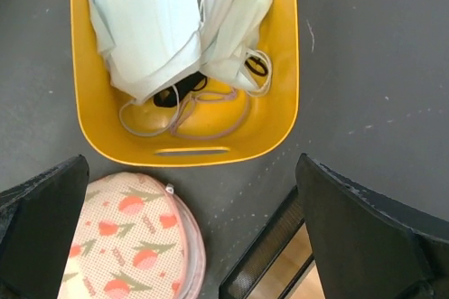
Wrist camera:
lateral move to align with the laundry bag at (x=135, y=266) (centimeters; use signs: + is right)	-7.1
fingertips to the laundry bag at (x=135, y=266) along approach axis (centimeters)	4.5
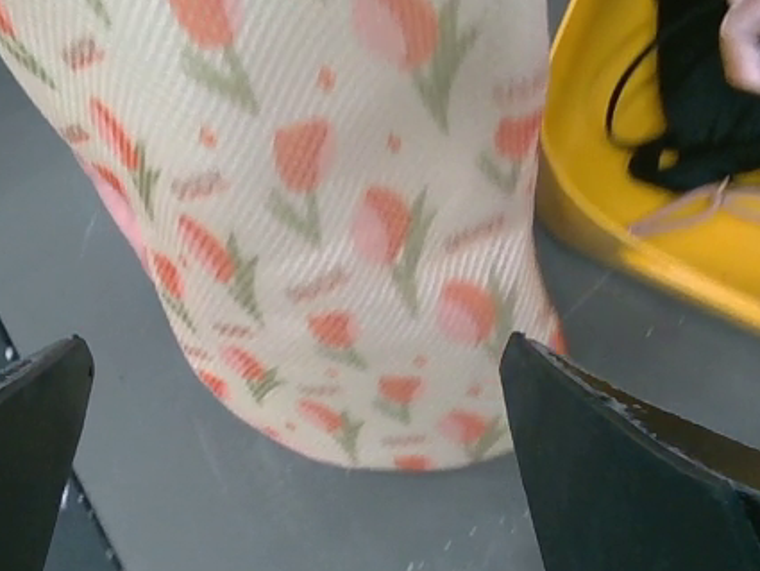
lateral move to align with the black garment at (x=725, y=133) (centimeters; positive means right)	20.1
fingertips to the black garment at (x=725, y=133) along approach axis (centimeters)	17.8
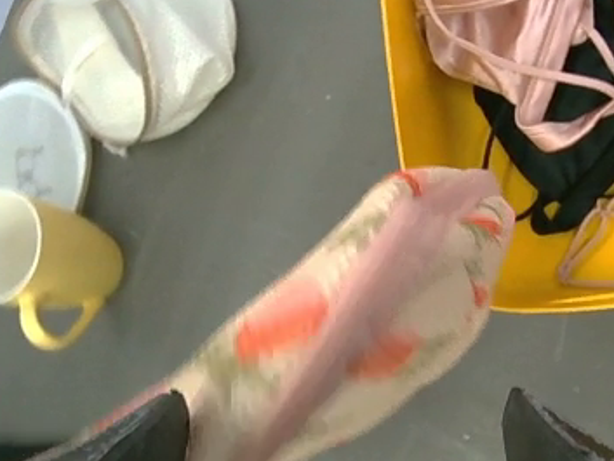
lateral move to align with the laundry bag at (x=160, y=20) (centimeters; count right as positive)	-13.7
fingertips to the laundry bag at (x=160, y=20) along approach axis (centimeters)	38.4
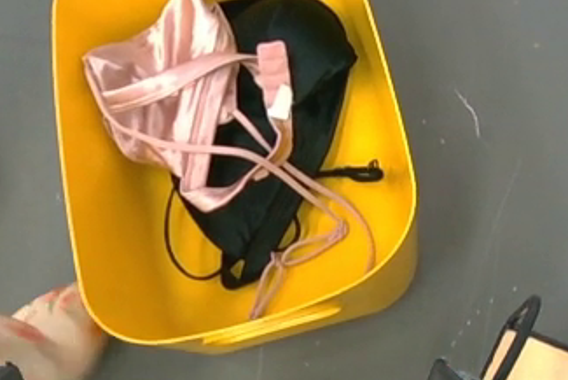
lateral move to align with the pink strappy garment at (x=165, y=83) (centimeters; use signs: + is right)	-4.7
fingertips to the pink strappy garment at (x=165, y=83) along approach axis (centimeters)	32.7
